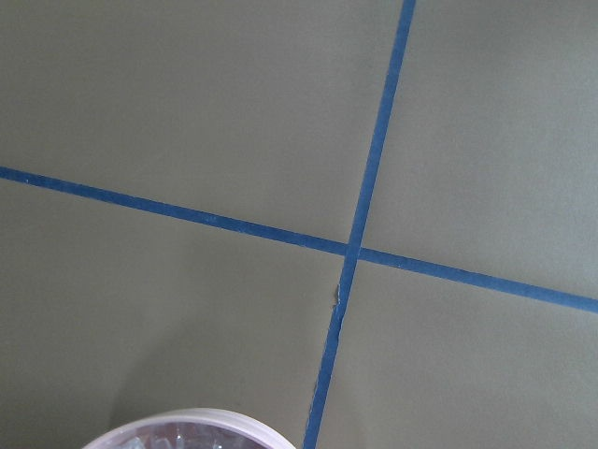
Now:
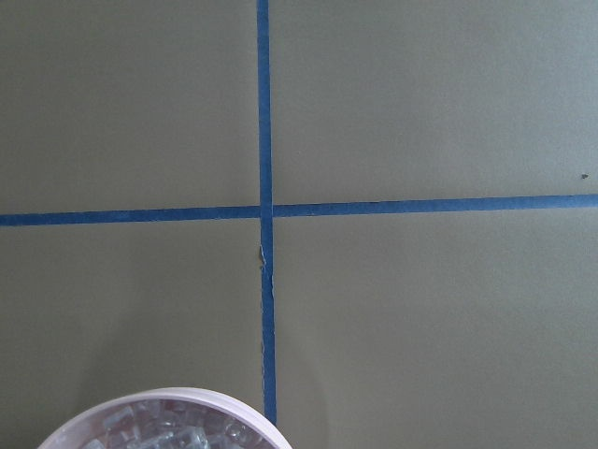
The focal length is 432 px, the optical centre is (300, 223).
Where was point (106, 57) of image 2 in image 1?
[231, 59]
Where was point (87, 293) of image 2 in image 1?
[157, 285]
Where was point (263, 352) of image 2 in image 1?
[315, 391]
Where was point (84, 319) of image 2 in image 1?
[148, 310]
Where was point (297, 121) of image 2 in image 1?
[407, 168]
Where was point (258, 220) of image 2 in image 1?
[342, 258]
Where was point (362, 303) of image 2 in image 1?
[427, 370]
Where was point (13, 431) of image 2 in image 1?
[54, 400]
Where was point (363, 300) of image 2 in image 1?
[430, 368]
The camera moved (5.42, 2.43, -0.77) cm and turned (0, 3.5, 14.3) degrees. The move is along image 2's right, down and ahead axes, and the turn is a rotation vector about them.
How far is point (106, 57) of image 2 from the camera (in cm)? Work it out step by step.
Match in image 1: (231, 59)
Lens distortion: small
With the camera's turn undone = (231, 59) rotated by (0, -3.5, -14.3) degrees = (165, 82)
Parallax in x = 165 - 106 = 59 px
Pixels from centre = 165 - 300 = -135 px
Depth = (focal length * move right - pixels from centre * move ahead) / parallax = (432 * 5.42 - (-135) * (-0.77)) / 59 = (2341.44 - 103.95) / 59 = 2237.49 / 59 = 37.9 cm
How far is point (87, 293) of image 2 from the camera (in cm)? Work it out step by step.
Match in image 1: (157, 285)
Lens distortion: small
With the camera's turn undone = (157, 285) rotated by (0, -3.5, -14.3) degrees = (148, 324)
Parallax in x = 148 - 87 = 61 px
Pixels from centre = 148 - 300 = -152 px
Depth = (focal length * move right - pixels from centre * move ahead) / parallax = (432 * 5.42 - (-152) * (-0.77)) / 61 = (2341.44 - 117.04) / 61 = 2224.4 / 61 = 36.5 cm
